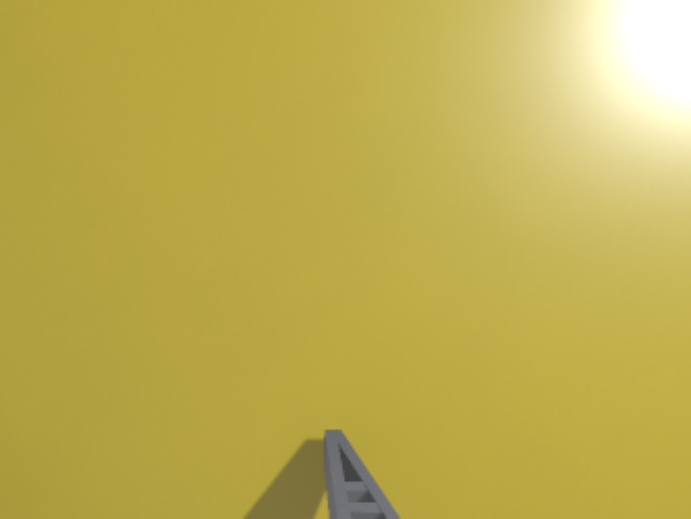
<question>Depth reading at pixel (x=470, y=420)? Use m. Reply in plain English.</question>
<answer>The camera is 0.123 m from pixel (x=470, y=420).</answer>
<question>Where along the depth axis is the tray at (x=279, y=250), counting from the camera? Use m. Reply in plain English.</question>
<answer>Depth: 0.123 m.</answer>
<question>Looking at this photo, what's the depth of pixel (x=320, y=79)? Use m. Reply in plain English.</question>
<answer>It's 0.125 m away.</answer>
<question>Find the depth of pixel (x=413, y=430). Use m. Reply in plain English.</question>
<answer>0.123 m.</answer>
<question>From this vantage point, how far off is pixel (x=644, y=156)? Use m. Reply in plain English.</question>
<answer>Around 0.128 m.</answer>
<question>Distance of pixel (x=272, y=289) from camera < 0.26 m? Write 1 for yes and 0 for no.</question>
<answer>1</answer>
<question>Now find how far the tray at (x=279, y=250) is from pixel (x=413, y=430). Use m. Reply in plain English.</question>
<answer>Estimated: 0.041 m.</answer>
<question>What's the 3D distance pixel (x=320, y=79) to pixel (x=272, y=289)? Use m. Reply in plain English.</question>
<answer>~0.041 m</answer>
